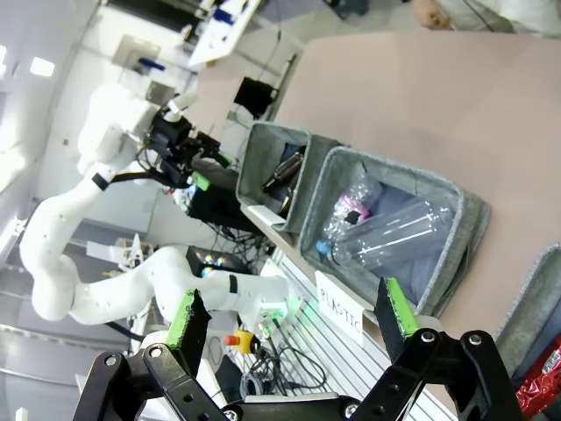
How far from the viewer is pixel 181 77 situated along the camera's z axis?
4.704 m

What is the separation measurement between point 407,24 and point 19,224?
4842 millimetres

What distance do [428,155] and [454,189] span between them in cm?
17.4

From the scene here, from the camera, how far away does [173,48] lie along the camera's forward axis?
4432 millimetres

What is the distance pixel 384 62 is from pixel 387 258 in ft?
1.432

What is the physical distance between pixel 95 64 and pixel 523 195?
528.9 centimetres

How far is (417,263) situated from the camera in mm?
479

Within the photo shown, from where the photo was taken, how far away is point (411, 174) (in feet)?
1.506

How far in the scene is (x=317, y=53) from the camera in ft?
2.852

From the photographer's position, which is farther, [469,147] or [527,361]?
[469,147]

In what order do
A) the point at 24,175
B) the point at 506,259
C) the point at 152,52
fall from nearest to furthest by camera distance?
the point at 506,259 < the point at 24,175 < the point at 152,52

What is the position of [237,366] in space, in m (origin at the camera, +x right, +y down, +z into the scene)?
(-0.156, 0.548, 1.080)

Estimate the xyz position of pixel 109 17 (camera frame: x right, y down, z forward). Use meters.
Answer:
(-2.619, -3.045, 3.709)

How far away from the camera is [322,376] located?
0.768m

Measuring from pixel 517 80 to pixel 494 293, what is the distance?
0.335 m

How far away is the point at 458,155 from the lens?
46.0cm

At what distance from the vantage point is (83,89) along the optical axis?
3983mm

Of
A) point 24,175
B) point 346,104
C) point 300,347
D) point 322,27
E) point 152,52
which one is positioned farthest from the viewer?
point 152,52

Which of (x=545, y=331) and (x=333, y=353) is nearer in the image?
(x=545, y=331)

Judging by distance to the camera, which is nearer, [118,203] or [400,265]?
[400,265]

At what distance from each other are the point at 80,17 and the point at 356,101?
14.661ft

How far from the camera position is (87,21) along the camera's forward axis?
3.439 meters

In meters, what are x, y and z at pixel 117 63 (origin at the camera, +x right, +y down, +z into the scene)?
(-2.522, -2.357, 4.094)
